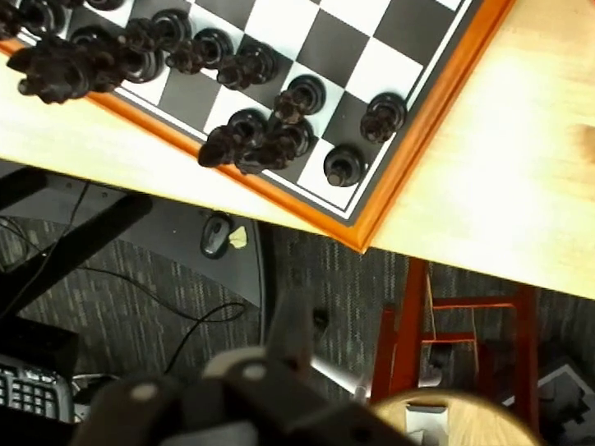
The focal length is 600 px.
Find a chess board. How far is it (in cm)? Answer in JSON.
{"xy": [376, 20], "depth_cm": 39.1}
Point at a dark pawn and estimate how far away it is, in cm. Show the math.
Position in the image: (384, 119)
Edge pixels: (363, 137), (401, 99)
Span in the image = √((401 - 363)² + (137 - 99)²) = 54 px
True span ≈ 3.7 cm
Distance = focal length · true span / span in the image = 600 · 3.7 / 54 = 41.1 cm
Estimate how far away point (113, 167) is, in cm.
49.3
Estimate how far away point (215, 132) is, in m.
0.385
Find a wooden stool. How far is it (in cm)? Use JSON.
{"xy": [398, 353], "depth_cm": 109.1}
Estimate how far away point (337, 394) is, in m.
1.803
